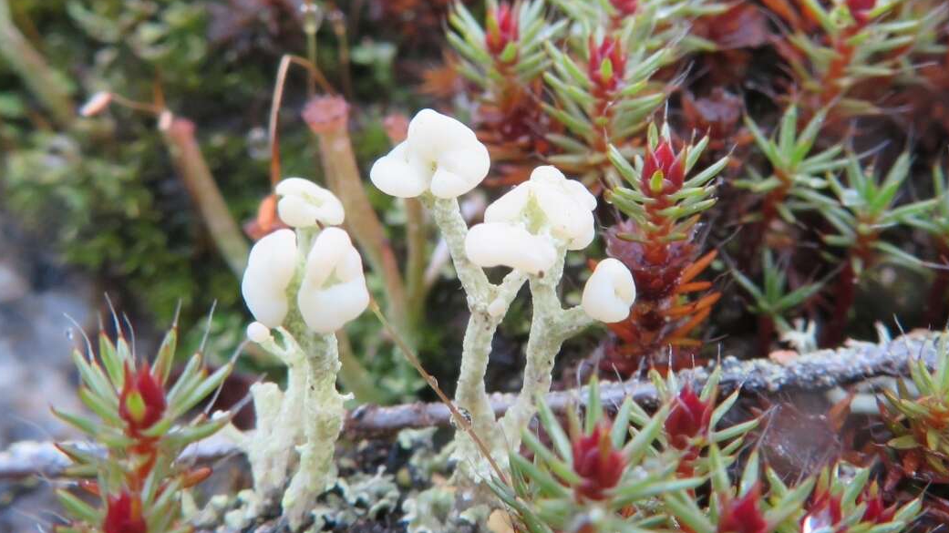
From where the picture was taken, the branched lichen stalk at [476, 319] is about 58 mm away.
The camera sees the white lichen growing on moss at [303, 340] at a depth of 58 mm.
